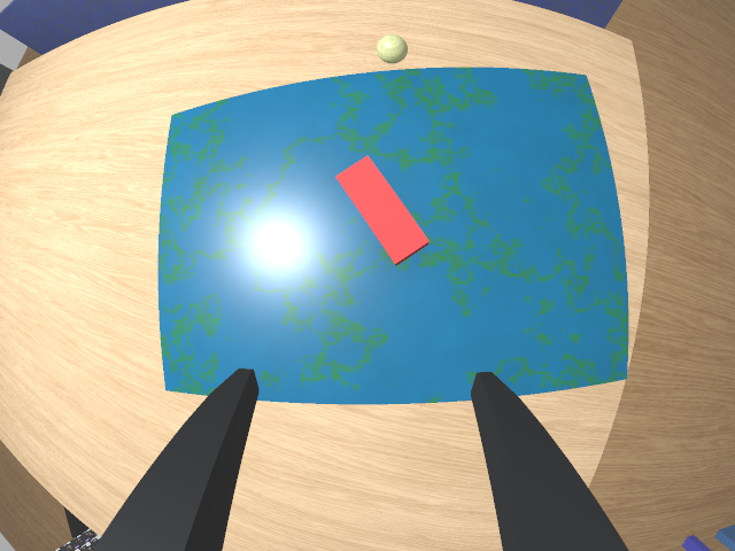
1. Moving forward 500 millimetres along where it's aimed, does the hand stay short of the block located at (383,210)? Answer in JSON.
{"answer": false}
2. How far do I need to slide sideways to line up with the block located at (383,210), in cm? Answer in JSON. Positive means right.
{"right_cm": 1.6}
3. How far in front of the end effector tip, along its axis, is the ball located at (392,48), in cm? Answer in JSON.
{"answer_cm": 35.6}
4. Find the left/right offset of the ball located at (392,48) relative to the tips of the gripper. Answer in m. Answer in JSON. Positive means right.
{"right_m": 0.029}
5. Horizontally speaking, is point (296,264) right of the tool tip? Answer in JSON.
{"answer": false}
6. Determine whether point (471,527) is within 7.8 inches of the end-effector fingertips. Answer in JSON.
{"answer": false}
